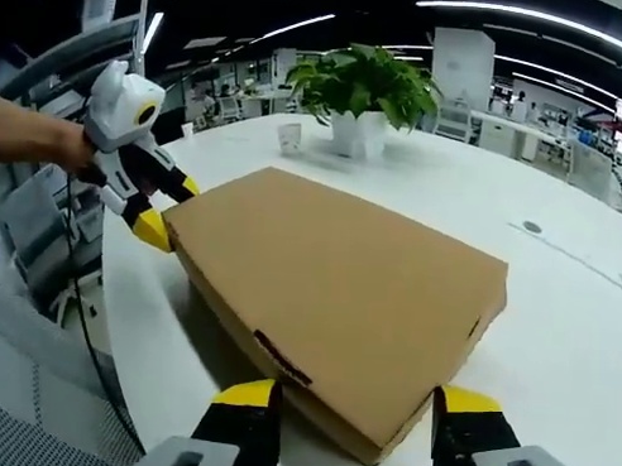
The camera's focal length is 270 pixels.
Question: distance camera pixel column 156, row 283
Use centimetres.
Answer: 30.4 centimeters

Question: checking depth order, the plant located at column 367, row 83 or the round grommet located at column 532, row 226 nearer the camera?
Answer: the round grommet

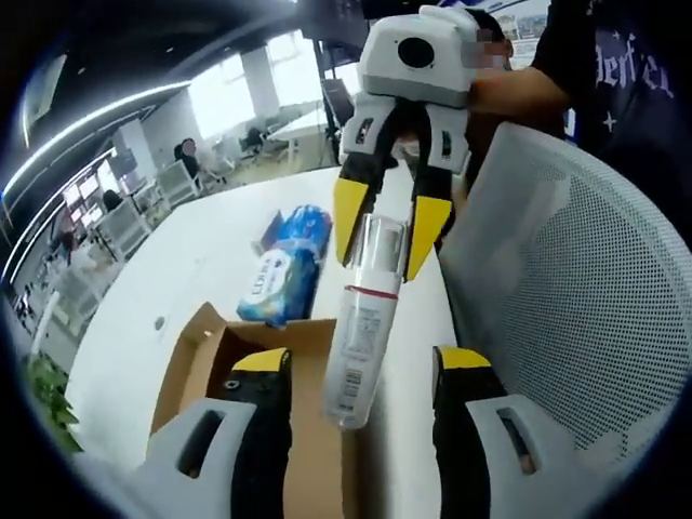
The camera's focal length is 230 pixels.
Question: distance camera the foam pump bottle located at column 362, row 324
Use centimetres.
Answer: 10.4 centimeters

Question: checking depth order, pixel column 482, row 205 or pixel column 261, row 178 nearer the camera?
Answer: pixel column 482, row 205

